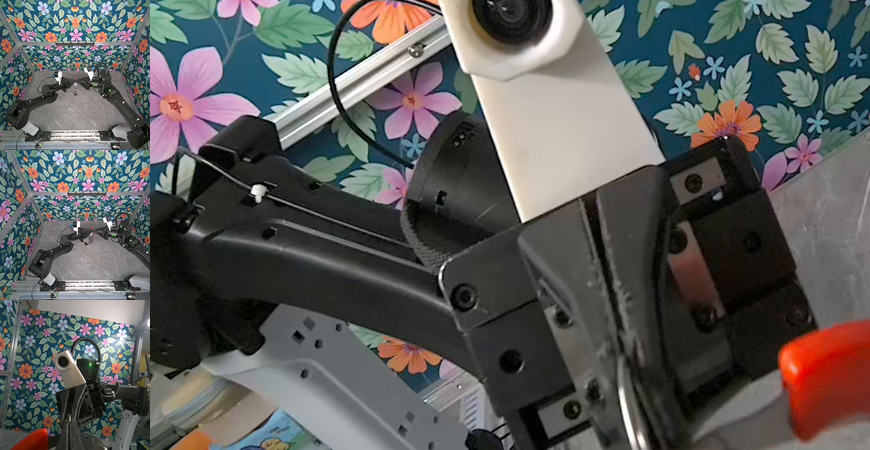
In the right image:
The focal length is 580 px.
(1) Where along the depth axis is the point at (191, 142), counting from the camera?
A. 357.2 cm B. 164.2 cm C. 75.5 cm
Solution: C.
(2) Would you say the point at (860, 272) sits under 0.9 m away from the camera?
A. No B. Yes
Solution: B.
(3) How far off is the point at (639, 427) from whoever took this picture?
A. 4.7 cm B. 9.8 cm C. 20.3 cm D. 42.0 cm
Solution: B.
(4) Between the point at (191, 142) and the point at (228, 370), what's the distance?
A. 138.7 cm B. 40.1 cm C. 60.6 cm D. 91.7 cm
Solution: B.
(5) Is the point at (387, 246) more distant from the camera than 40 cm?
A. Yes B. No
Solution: B.
